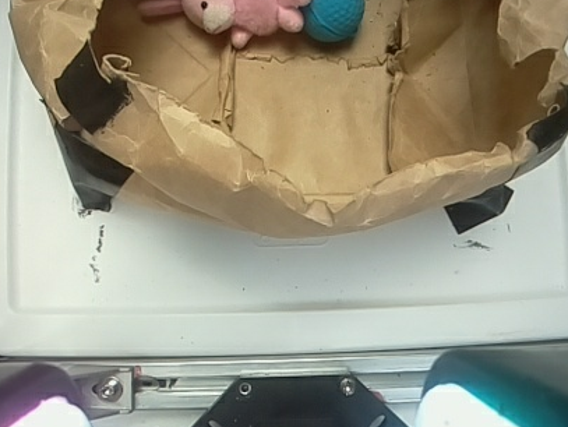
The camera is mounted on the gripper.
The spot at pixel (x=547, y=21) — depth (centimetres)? 21.3 centimetres.
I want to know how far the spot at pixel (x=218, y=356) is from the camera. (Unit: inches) 11.0 inches.
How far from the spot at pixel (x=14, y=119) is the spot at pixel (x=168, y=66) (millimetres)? 107 millimetres.
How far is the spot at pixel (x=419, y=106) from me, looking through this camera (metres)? 0.306 metres.
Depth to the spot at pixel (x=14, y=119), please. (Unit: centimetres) 28.4 centimetres.
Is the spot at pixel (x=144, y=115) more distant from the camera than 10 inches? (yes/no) No.
